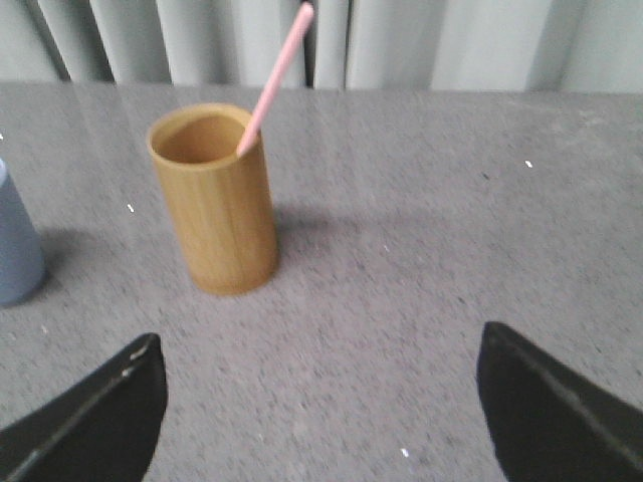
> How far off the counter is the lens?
It's 0.310 m up.
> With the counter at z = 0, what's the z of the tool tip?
I'd estimate 0.207 m.
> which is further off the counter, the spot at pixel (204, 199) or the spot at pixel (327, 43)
The spot at pixel (204, 199) is higher.
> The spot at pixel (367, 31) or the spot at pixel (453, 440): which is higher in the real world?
The spot at pixel (367, 31) is higher.
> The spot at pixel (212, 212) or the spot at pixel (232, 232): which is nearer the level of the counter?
It's the spot at pixel (232, 232).
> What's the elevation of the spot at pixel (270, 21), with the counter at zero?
It's 0.083 m up.
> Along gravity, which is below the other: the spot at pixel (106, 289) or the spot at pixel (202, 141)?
It's the spot at pixel (106, 289).
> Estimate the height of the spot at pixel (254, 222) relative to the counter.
Its height is 0.071 m.
